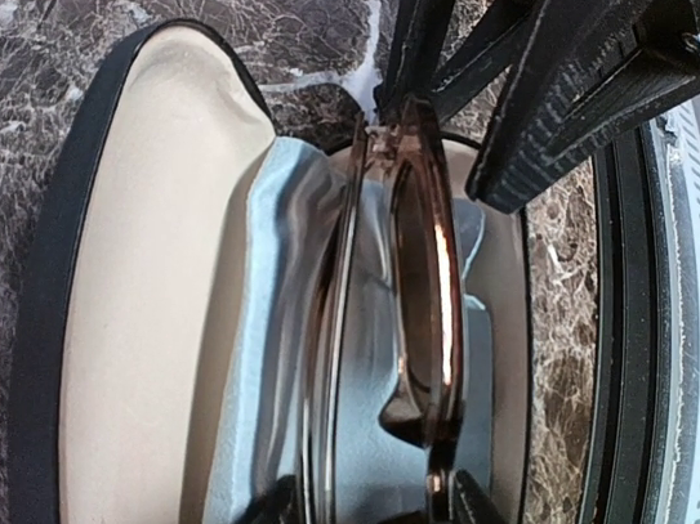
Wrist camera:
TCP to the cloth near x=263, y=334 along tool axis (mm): 13
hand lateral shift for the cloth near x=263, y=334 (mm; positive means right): -24
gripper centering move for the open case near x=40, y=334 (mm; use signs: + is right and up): -44, +60
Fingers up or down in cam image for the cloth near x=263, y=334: up
